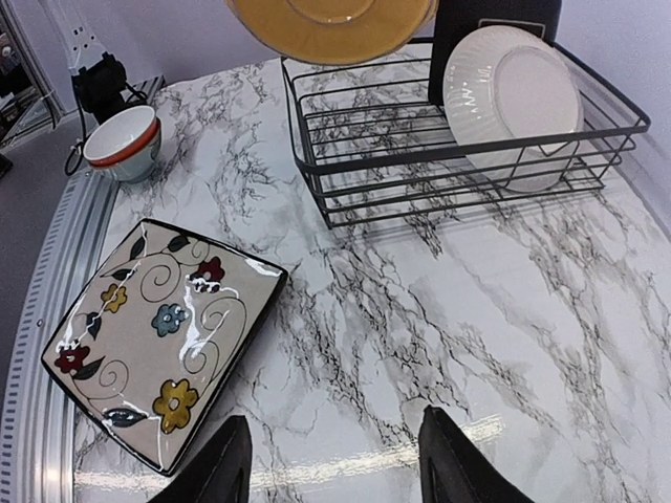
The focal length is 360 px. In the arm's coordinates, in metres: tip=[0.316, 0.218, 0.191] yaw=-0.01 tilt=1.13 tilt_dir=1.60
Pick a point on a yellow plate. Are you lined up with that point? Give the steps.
Yellow plate: pixel (322, 31)
Where the gripper would land if lowered vertically: (350, 466)
Offset right in the picture ≈ -0.005 m
Offset up in the picture ≈ 0.305 m
Picture right, in the arm's axes = (cos(yaw), sin(yaw)) = (cos(-0.01), sin(-0.01)) = (1.000, -0.010)
Picture up, in the arm's axes = (-sin(yaw), cos(yaw)) = (0.010, 1.000)
Move = offset right × picture right + offset up × picture up = -0.005 × (1.000, -0.010) + 0.305 × (0.010, 1.000) = (-0.002, 0.305) m
New position = tip + move = (0.316, 0.218) + (-0.002, 0.305) = (0.314, 0.523) m
Distance to move = √((-0.002)² + 0.305²) = 0.305 m
Lined up (within 0.02 m)? 0.305 ≥ 0.02, so no
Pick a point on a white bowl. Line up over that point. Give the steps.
White bowl: pixel (509, 86)
Where the gripper would land if lowered vertically: (350, 466)
Offset right in the picture ≈ 0.185 m
Offset up in the picture ≈ 0.312 m
Picture right, in the arm's axes = (cos(yaw), sin(yaw)) = (cos(-0.01), sin(-0.01)) = (1.000, -0.010)
Picture up, in the arm's axes = (-sin(yaw), cos(yaw)) = (0.010, 1.000)
Move = offset right × picture right + offset up × picture up = 0.185 × (1.000, -0.010) + 0.312 × (0.010, 1.000) = (0.188, 0.310) m
New position = tip + move = (0.316, 0.218) + (0.188, 0.310) = (0.504, 0.528) m
Distance to move = √(0.188² + 0.310²) = 0.363 m
Lined up to begin with (within 0.02 m)? 0.363 ≥ 0.02, so no
